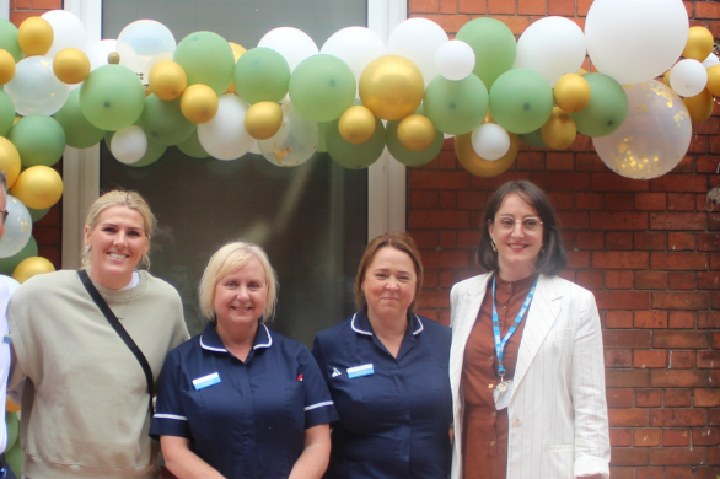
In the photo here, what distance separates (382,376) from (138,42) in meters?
1.56

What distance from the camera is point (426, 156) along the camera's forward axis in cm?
370

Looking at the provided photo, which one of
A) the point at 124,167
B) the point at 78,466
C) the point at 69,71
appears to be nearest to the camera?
the point at 78,466

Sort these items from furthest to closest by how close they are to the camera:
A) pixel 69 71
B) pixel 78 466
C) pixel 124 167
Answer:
pixel 124 167
pixel 69 71
pixel 78 466

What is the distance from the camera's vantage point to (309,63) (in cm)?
344

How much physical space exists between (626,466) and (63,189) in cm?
266

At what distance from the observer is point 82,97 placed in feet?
11.0

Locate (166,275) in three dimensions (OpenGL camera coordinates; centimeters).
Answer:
(-84, -16, -407)

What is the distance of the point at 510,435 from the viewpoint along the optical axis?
2.81 m

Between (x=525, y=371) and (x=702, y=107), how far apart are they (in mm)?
1681

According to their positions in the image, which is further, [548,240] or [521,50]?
[521,50]

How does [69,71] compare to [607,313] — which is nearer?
[69,71]

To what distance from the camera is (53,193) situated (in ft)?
11.0

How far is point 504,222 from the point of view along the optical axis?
116 inches

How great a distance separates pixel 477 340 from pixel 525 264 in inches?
10.5

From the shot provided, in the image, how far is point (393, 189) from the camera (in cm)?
422

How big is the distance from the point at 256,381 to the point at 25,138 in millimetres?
1337

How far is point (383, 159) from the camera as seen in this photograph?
13.8 ft

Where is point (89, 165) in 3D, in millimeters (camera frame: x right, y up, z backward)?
(-1164, 321, -4031)

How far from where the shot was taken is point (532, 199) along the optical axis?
9.64ft

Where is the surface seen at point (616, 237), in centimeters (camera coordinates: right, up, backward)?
(109, 0, -433)

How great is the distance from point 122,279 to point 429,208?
5.76 feet
